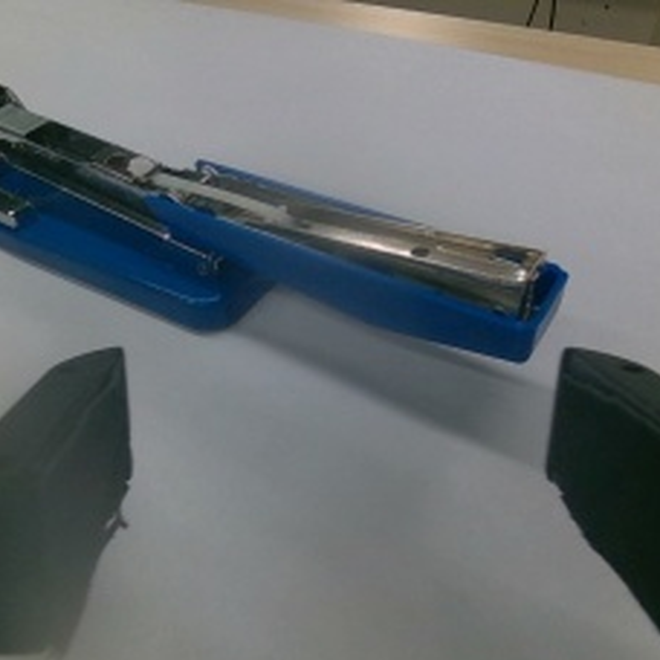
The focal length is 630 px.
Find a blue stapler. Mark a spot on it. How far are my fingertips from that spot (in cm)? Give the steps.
Where the fingertips would meet: at (332, 383), depth ≈ 11.2 cm
Blue stapler: at (183, 238), depth ≈ 18.4 cm
Forward = object depth - fingertip depth = 18.4 - 11.2 = 7.2 cm
Right of the fingertips ≈ -3.8 cm
Down from the fingertips ≈ -3.8 cm
Straight-line distance = √(forward² + right² + down²) = √(7.2² + (-3.8)² + (-3.8)²) = 9.0 cm
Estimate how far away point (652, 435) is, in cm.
7.4
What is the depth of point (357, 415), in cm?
16.1
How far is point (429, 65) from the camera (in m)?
0.306
